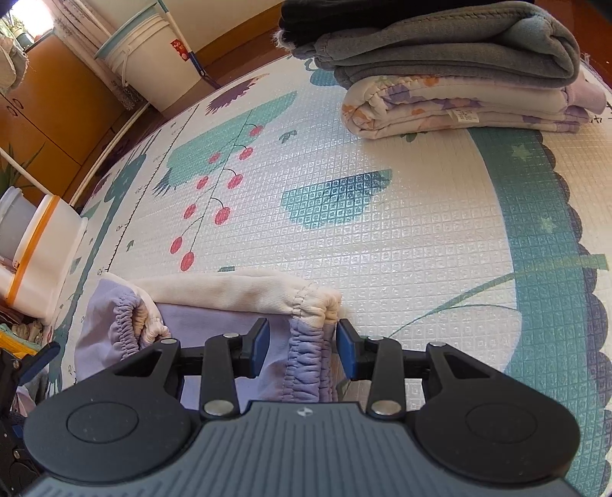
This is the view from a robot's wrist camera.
In this image, which is closer: the garment seen at (214, 310) or the surface at (129, 76)?

Looks like the garment seen at (214, 310).

The surface at (455, 235) or the surface at (477, 339): which one is farther away from the camera?

My answer is the surface at (455, 235).

What depth would a depth sensor at the camera report for the surface at (501, 317)? I need it in cm.

13.4 cm or so.

What's the distance from my viewpoint to the surface at (355, 288)? I need it in cm.

About 19.2 cm.

